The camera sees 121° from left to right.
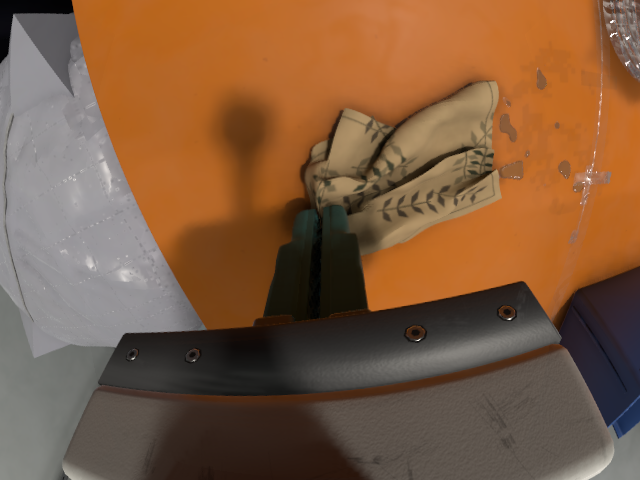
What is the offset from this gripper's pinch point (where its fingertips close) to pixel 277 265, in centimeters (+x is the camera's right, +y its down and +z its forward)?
(-1.7, 1.7, -4.1)

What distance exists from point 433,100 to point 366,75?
0.039m

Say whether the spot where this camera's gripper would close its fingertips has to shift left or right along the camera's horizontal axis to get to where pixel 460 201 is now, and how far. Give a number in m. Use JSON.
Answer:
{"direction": "right", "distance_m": 0.085}

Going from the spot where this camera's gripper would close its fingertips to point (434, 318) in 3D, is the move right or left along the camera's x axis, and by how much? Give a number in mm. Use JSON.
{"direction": "right", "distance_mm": 22}

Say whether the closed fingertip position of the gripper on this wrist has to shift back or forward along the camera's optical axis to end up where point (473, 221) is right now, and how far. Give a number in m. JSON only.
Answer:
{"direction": "forward", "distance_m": 0.030}

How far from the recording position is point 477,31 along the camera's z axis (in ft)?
0.397

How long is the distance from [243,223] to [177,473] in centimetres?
16.1

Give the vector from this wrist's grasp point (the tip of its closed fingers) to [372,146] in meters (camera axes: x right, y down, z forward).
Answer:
(0.027, -0.042, 0.003)

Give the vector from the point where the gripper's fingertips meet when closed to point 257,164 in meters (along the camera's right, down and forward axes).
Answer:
(-0.037, -0.036, 0.015)

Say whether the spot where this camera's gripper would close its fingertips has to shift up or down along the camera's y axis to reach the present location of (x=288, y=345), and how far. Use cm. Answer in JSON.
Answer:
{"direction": "down", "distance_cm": 3.0}

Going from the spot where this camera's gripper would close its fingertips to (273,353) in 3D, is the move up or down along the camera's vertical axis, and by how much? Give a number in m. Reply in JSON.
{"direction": "down", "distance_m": 0.032}

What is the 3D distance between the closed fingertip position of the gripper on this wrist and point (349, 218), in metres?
0.015

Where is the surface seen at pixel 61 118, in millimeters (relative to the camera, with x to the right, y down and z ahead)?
(-235, -111, 189)

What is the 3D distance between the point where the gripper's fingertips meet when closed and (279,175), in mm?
43

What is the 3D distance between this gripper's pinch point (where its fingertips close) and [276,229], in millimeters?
47

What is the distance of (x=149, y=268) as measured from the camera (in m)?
0.295

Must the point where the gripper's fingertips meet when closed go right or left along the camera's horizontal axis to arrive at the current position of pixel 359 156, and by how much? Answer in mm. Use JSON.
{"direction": "right", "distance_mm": 19}

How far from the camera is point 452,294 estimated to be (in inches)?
8.51

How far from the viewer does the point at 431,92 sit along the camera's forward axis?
0.142 m

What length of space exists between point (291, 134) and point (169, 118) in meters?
0.074
